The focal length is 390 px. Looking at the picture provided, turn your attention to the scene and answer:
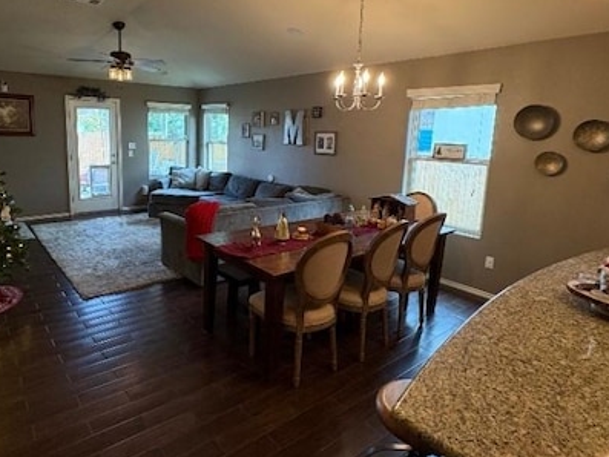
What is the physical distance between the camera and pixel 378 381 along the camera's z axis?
9.36 ft

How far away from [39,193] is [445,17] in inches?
258

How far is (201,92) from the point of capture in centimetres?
775

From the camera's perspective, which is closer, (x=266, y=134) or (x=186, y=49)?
(x=186, y=49)

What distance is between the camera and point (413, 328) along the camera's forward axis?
3.65 metres

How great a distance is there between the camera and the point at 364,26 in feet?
13.0

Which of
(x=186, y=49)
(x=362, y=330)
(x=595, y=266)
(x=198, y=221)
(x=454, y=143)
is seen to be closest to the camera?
(x=595, y=266)

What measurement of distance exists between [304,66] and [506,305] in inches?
180

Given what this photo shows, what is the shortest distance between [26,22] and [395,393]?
17.2 ft

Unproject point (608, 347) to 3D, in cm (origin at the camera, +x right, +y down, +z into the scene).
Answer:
(98, 37, 149)

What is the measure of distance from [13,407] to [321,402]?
6.07 ft

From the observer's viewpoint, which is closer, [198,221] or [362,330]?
[362,330]

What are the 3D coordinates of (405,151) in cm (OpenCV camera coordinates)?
(114, -94, 472)

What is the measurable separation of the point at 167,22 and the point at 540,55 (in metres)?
3.92

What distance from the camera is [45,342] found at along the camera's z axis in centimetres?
282

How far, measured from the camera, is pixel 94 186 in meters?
6.84

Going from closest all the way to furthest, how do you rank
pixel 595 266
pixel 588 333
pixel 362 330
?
pixel 588 333 < pixel 595 266 < pixel 362 330

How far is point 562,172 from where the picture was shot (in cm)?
380

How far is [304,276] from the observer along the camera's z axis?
8.12ft

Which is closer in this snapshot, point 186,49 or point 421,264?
point 421,264

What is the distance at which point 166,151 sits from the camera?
7.65 m

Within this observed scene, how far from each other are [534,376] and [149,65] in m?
5.06

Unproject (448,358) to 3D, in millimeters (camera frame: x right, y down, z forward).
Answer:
(427, 387, 1326)
